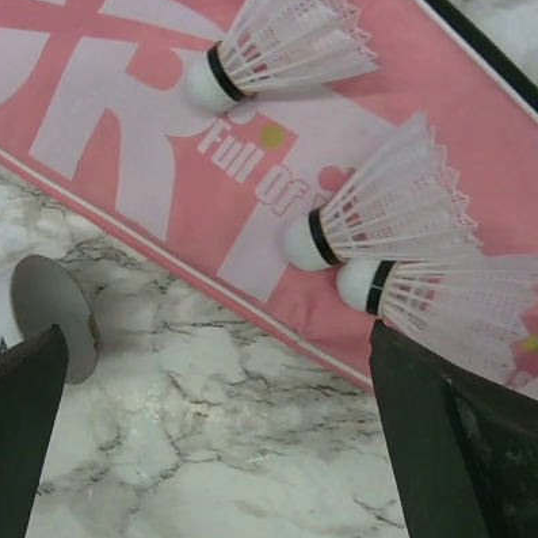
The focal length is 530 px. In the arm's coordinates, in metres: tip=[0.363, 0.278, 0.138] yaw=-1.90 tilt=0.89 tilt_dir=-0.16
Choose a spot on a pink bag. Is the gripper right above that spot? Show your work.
Pink bag: pixel (72, 92)
Spot straight below the gripper: (270, 312)
Offset right in the image ≈ -0.096 m
Offset up in the image ≈ 0.109 m
Image right, in the arm's axes = (cos(yaw), sin(yaw)) = (cos(-1.90), sin(-1.90)) = (-0.323, -0.946)
Image up, in the arm's axes = (-sin(yaw), cos(yaw)) = (0.946, -0.323)
Move = offset right × image right + offset up × image up = -0.096 × (-0.323, -0.946) + 0.109 × (0.946, -0.323) = (0.134, 0.056) m
Goal = tip + move = (0.363, 0.278) + (0.134, 0.056) = (0.497, 0.334) m
Distance to move = √(0.134² + 0.056²) = 0.145 m
Lined up (within 0.02 m)? 0.145 ≥ 0.02, so no
